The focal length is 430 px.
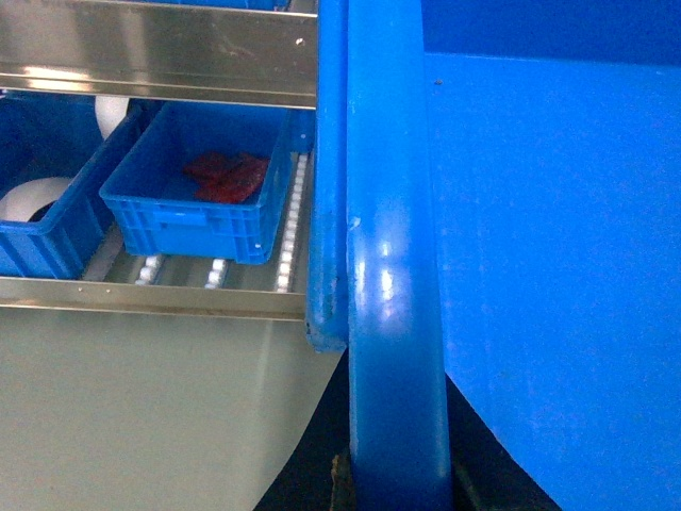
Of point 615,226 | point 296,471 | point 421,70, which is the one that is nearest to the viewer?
point 296,471

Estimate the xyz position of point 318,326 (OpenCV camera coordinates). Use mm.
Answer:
(-6, 12, 82)

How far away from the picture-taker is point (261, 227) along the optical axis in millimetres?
863

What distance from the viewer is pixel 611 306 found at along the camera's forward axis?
9.30 inches

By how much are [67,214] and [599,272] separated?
0.888 meters

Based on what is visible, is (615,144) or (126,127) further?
(126,127)

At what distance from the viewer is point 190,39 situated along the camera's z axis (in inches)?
17.93

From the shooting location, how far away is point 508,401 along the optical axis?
0.220 metres

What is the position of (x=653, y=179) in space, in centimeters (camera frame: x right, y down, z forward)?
(19.0, -5.4, 26.8)

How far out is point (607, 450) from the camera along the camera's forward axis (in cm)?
21.5

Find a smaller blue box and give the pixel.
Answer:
(203, 186)

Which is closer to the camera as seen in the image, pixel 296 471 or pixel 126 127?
pixel 296 471

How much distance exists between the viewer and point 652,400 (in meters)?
0.229

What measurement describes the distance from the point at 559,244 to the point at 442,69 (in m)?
0.135

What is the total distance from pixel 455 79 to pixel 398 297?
0.250 meters

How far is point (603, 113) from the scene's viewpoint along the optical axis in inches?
10.90

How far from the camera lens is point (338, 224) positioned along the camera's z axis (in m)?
0.081

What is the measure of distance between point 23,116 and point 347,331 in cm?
125.8
